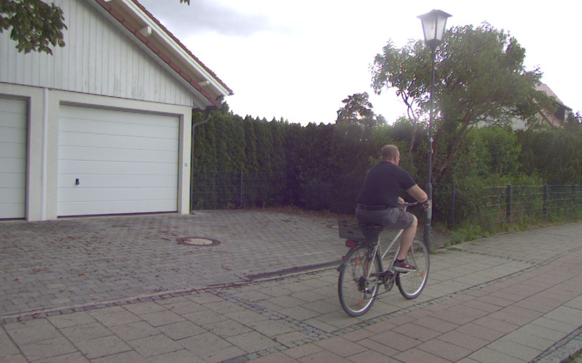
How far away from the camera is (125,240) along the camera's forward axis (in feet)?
23.9

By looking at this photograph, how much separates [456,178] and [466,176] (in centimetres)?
152

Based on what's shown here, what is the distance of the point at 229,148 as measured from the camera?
536 inches

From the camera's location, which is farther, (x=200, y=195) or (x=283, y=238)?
(x=200, y=195)

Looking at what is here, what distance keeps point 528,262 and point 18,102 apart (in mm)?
9446

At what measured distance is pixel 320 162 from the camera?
47.6 ft

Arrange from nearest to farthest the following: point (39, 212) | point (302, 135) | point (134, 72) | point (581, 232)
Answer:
point (39, 212)
point (134, 72)
point (581, 232)
point (302, 135)

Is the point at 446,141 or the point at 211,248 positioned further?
the point at 446,141

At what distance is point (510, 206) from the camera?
506 inches

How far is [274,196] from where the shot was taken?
14836 millimetres

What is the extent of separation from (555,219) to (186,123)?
1068 centimetres

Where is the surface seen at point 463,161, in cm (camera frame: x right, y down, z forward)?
(447, -52, 1261)

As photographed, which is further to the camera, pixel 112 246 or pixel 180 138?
pixel 180 138

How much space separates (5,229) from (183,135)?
175 inches

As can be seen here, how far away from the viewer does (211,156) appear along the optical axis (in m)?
13.1

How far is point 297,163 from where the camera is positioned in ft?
49.4

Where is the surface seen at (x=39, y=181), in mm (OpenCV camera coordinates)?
(-4817, -3, 8520)

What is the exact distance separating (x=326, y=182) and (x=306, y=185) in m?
0.74

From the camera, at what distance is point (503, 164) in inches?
594

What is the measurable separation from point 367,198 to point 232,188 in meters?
8.99

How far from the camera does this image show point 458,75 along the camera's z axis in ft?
32.9

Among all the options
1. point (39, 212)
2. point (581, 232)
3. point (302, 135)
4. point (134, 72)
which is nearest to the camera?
point (39, 212)

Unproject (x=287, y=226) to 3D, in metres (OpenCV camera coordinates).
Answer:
(-0.08, 0.94, 10.27)
